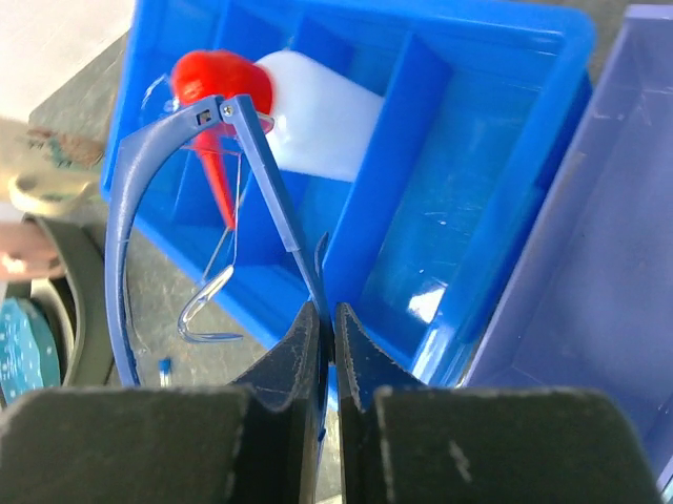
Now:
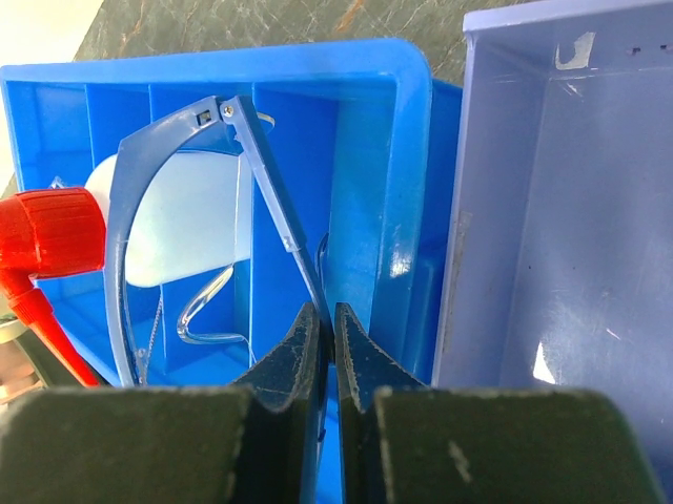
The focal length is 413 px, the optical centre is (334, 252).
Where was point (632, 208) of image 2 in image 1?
out of view
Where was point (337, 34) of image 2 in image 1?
hidden
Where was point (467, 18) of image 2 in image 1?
[632, 8]
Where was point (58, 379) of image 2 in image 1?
[79, 268]
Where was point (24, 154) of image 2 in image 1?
[140, 46]
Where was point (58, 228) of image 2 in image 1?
[245, 86]
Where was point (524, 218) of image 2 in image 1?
[590, 195]
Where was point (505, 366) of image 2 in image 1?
[537, 315]
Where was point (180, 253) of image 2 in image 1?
[312, 145]
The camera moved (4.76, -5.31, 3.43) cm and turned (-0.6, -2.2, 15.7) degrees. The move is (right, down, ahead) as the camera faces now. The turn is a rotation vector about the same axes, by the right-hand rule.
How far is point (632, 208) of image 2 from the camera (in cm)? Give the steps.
Match in image 1: out of view, so can't triangulate
Depth by eye ≈ 14.7 cm
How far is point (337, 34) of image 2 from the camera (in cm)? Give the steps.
Match in image 1: hidden, so can't triangulate
Depth by eye ≈ 21.4 cm
